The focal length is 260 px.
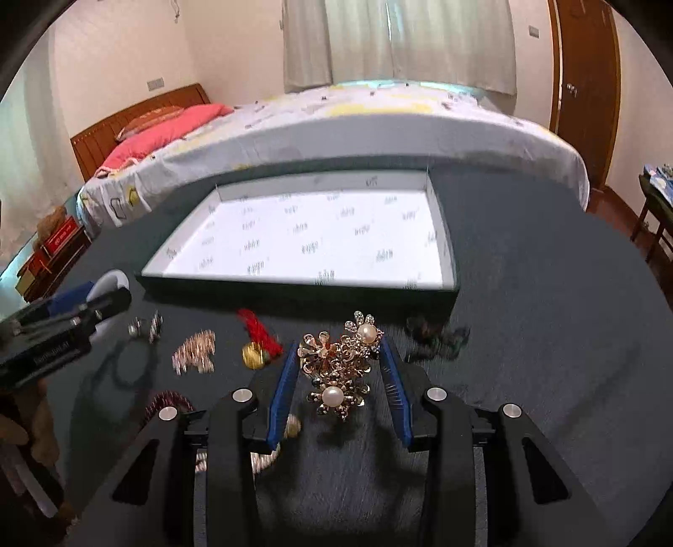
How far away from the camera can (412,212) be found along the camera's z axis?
0.937ft

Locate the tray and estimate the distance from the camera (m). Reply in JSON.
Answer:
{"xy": [446, 290], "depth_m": 0.161}

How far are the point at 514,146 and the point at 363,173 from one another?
0.364m

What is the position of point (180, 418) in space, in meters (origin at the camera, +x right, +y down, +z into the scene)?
(-0.051, 0.044, 0.063)

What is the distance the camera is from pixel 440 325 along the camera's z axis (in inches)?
7.10

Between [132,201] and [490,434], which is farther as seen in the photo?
[132,201]

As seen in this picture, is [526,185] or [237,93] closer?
[526,185]

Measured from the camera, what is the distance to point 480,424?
66 mm

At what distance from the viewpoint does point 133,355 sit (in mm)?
191

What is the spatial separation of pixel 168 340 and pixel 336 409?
18.0cm

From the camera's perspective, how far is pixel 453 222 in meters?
0.270

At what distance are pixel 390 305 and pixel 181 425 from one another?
0.150 meters

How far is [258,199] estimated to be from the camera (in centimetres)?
36.4

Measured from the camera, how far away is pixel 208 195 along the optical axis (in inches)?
13.96

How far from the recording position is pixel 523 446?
4.9 centimetres

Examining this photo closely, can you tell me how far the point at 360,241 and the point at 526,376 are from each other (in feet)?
0.646

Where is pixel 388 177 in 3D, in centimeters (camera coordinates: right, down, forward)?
(6.4, -13.7, 31.7)

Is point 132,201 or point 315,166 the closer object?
point 315,166
